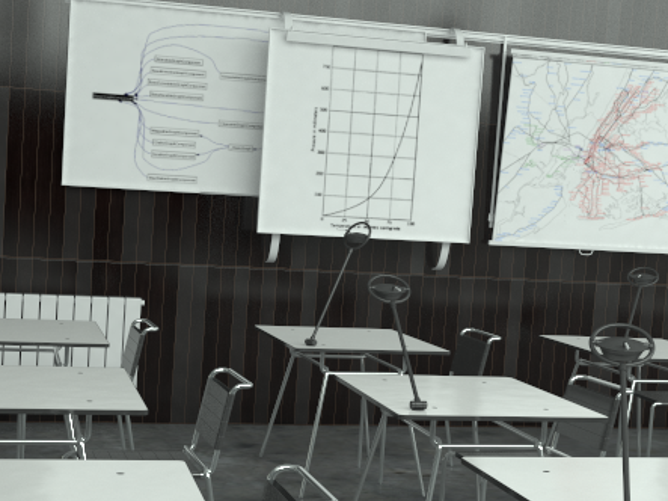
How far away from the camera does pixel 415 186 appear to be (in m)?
7.33

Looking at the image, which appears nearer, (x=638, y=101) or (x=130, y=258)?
(x=130, y=258)

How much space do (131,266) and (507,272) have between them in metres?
2.14

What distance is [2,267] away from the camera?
7.08 meters

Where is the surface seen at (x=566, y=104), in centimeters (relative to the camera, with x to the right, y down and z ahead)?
(132, -83, 759)

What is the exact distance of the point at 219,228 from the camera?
7.32m

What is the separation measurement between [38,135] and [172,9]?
97 cm

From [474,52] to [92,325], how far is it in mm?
2667

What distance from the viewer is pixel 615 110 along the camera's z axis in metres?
7.66

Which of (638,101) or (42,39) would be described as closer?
(42,39)

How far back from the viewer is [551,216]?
7.67m

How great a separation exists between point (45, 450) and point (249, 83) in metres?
2.24

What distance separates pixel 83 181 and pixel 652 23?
3411 millimetres

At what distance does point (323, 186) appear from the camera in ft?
23.7

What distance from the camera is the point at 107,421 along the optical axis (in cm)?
727

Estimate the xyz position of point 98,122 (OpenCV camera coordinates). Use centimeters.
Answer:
(-123, -67, 711)

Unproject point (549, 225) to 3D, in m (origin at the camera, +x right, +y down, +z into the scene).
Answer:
(1.24, -0.14, 7.68)

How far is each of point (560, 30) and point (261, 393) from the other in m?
2.69

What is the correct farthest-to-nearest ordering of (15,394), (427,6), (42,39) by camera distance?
(427,6) > (42,39) > (15,394)

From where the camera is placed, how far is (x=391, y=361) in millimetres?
7600

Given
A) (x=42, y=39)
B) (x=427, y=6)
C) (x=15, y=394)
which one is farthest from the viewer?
(x=427, y=6)

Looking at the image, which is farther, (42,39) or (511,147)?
(511,147)

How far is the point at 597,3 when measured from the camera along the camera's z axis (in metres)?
7.77
